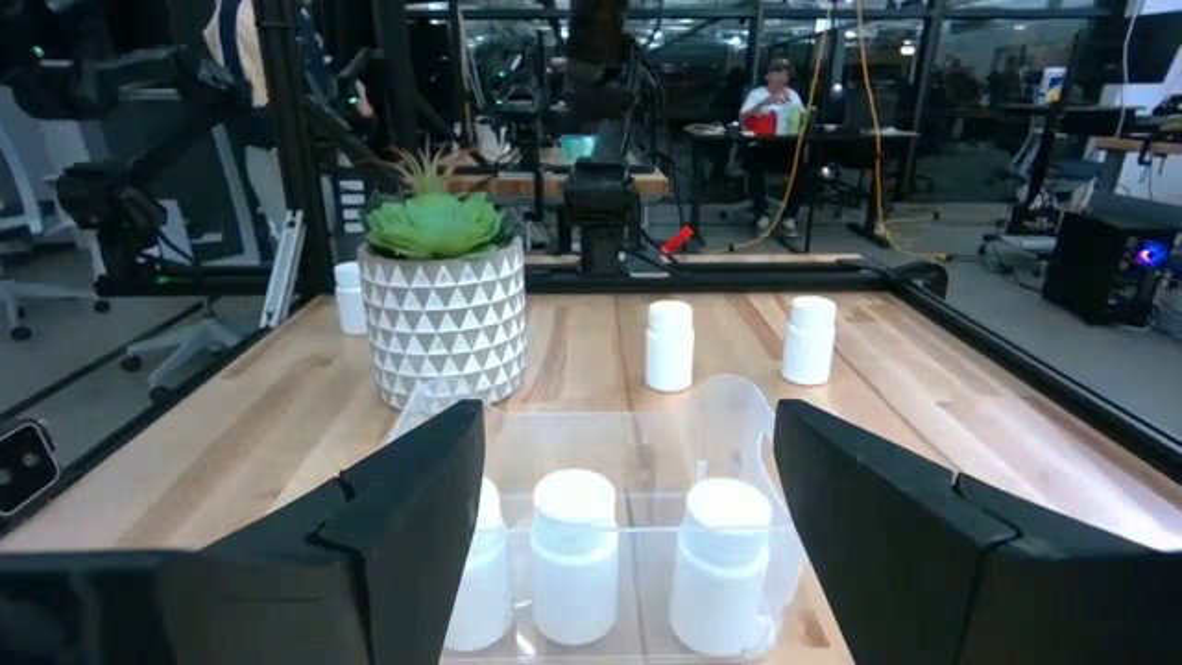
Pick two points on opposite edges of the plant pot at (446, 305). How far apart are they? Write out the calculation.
Actual size ≈ 12.1 cm
Edges: (367, 327), (524, 320)
Apparent size = √((524 − 367)² + (327 − 320)²) = 157 px
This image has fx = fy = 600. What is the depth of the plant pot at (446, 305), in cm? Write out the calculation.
Distance from the camera = focal length × actual size / apparent size = 600 × 12.1 / 157 = 46.2 cm
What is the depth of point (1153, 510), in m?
0.36
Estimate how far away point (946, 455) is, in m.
0.42
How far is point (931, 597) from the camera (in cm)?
7.3
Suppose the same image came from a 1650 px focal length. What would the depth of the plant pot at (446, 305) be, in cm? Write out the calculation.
Distance from the camera = focal length × actual size / apparent size = 1650 × 12.1 / 157 = 127.2 cm
